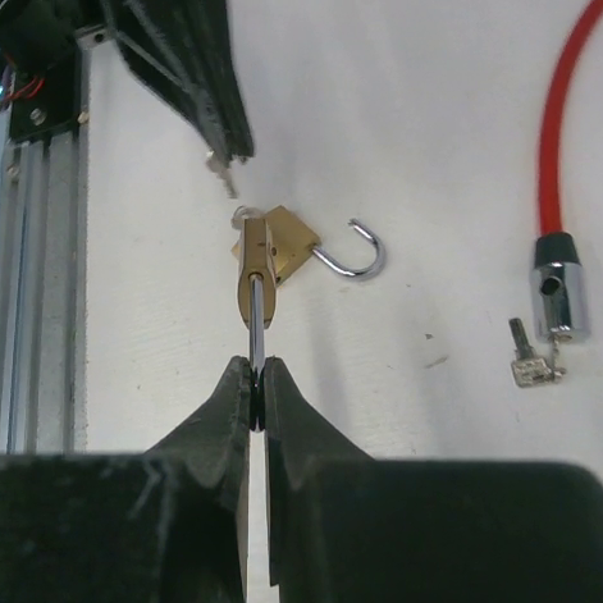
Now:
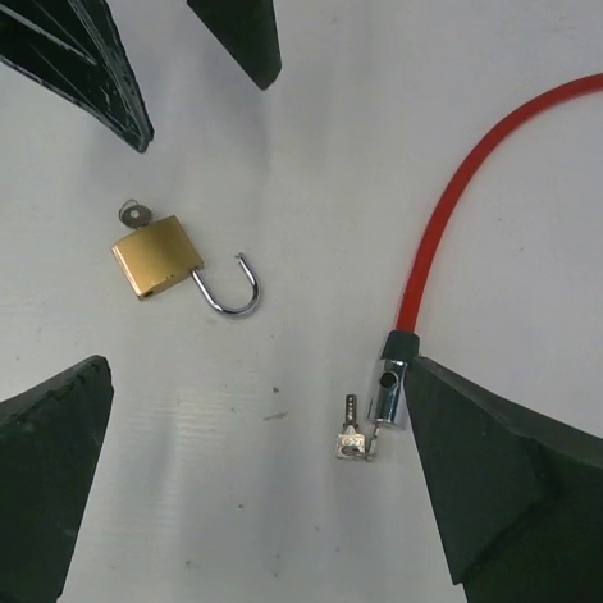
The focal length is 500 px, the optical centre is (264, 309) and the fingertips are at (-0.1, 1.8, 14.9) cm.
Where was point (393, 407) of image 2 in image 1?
[566, 311]
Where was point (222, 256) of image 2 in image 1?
[336, 229]
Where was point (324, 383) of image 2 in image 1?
[479, 316]
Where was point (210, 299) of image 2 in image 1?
[336, 268]
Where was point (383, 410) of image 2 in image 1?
[555, 318]
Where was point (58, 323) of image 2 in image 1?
[203, 332]
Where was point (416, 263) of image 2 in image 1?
[542, 166]
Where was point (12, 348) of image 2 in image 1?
[170, 365]
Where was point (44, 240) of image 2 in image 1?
[174, 265]
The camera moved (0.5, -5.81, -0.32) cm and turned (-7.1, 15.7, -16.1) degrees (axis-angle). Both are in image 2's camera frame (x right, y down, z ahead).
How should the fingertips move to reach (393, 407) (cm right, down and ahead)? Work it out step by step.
In image 1: (566, 311)
Lens distortion: small
Corrected for the turn = (566, 311) rotated by (7.1, -15.7, 16.1) degrees = (401, 309)
Shift in y = 309 - 407 = -98 px
Pixels from centre = 309 - 309 = 0 px
Depth = (focal length × move down - pixels from centre × move ahead) / shift = (500 × (-5.81) - 0 × (-0.32)) / (-98) = (-2905 - 0) / (-98) = -2905 / (-98) = 29.6 cm
Right of the camera = (x - centre x) × depth / focal length = (393 - 264) × 29.6 / 500 = 7.6 cm
Down from the camera = (y - centre y) × depth / focal length = (407 - 309) × 29.6 / 500 = 5.8 cm
Offset = (right, down, depth) - fingertips = (7.6, 5.8, 29.6) - (-0.1, 1.8, 14.9) = (7.7, 4.0, 14.7) cm
Would closing now pinch that exact spot? no
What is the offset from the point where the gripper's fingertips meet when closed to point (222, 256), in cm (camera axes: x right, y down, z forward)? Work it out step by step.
In image 1: (336, 229)
Lens distortion: small
Corrected for the turn = (336, 229) rotated by (7.1, -15.7, 16.1) degrees = (229, 170)
Shift in y = 170 - 256 = -86 px
Pixels from centre = 170 - 309 = -139 px
Depth = (focal length × move down - pixels from centre × move ahead) / shift = (500 × (-5.81) - (-139) × (-0.32)) / (-86) = (-2905 - 44.48) / (-86) = -2949.48 / (-86) = 34.3 cm
Right of the camera = (x - centre x) × depth / focal length = (222 - 264) × 34.3 / 500 = -2.9 cm
Down from the camera = (y - centre y) × depth / focal length = (256 - 309) × 34.3 / 500 = -3.6 cm
Offset = (right, down, depth) - fingertips = (-2.9, -3.6, 34.3) - (-0.1, 1.8, 14.9) = (-2.8, -5.4, 19.4) cm
Would closing now pinch that exact spot? no
